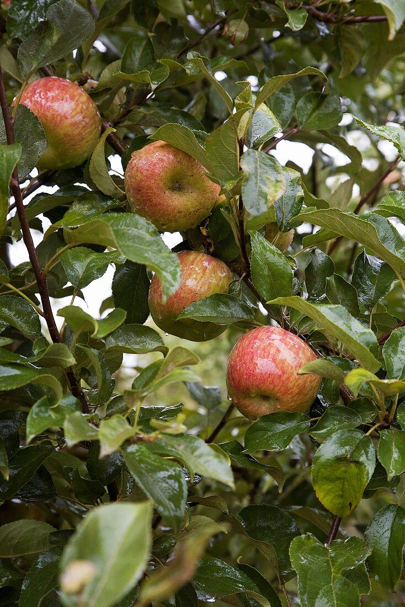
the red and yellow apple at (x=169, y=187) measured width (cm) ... 6.8
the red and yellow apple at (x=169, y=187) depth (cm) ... 78.9
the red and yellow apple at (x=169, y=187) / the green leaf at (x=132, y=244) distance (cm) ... 15.6
